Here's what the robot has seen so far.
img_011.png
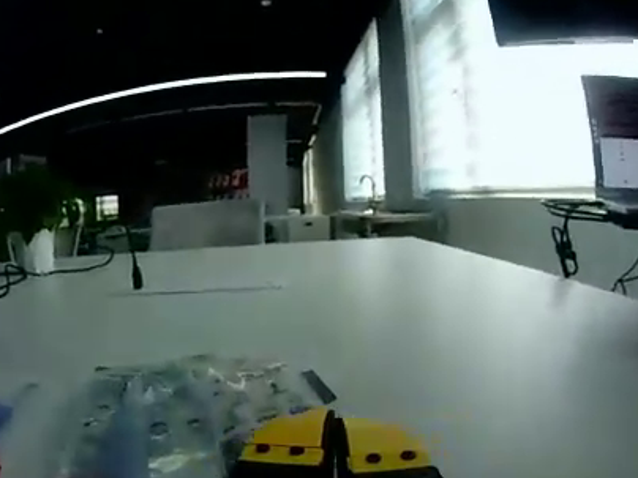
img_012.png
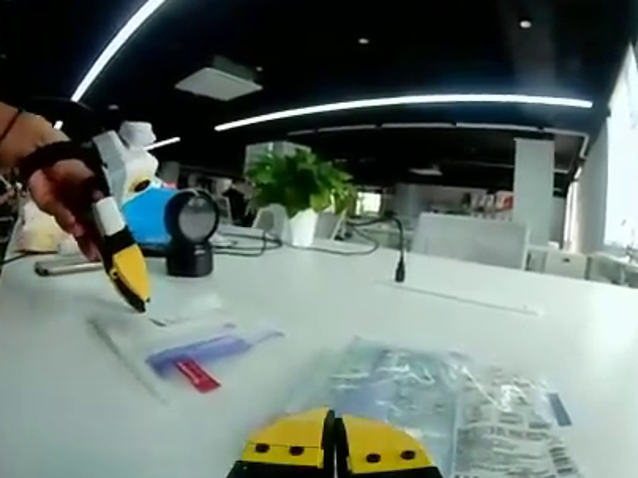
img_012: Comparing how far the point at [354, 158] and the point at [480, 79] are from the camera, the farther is the point at [354, 158].
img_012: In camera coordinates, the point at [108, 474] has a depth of 9.9 cm.
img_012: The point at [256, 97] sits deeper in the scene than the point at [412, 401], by 434.4 cm.
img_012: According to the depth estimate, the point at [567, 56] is 221.7 cm from the camera.
